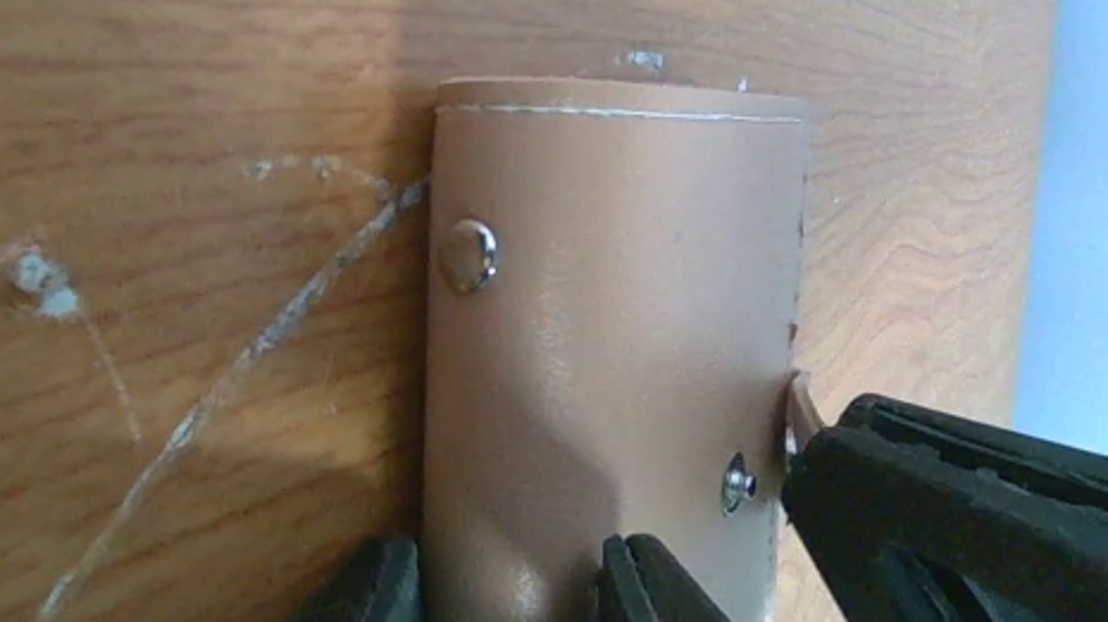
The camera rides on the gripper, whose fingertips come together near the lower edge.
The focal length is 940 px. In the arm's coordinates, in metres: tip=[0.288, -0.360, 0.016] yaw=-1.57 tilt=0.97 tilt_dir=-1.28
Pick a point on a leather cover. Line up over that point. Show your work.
Leather cover: pixel (618, 363)
Spot straight below the gripper: (503, 594)
Gap right in the image ≈ 0.007 m
Gap up in the image ≈ 0.024 m
Image right, in the arm's axes = (cos(yaw), sin(yaw)) = (cos(-1.57), sin(-1.57)) = (0.001, -1.000)
Image up, in the arm's axes = (-sin(yaw), cos(yaw)) = (1.000, 0.001)
Move = gap right · image right + gap up · image up = 0.007 · (0.001, -1.000) + 0.024 · (1.000, 0.001) = (0.024, -0.007) m
New position = tip + move = (0.288, -0.360) + (0.024, -0.007) = (0.312, -0.367) m
Length of the move = √(0.024² + (-0.007)²) = 0.025 m
Lined up before the move (within 0.02 m)? 0.025 ≥ 0.02, so no
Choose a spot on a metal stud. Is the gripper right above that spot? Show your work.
Metal stud: pixel (468, 249)
Spot straight below the gripper: (503, 594)
Gap right in the image ≈ -0.004 m
Gap up in the image ≈ 0.036 m
Image right, in the arm's axes = (cos(yaw), sin(yaw)) = (cos(-1.57), sin(-1.57)) = (0.001, -1.000)
Image up, in the arm's axes = (-sin(yaw), cos(yaw)) = (1.000, 0.001)
Move = gap right · image right + gap up · image up = -0.004 · (0.001, -1.000) + 0.036 · (1.000, 0.001) = (0.036, 0.004) m
New position = tip + move = (0.288, -0.360) + (0.036, 0.004) = (0.324, -0.356) m
Length of the move = √(0.036² + 0.004²) = 0.036 m
Lined up (within 0.02 m)? 0.036 ≥ 0.02, so no
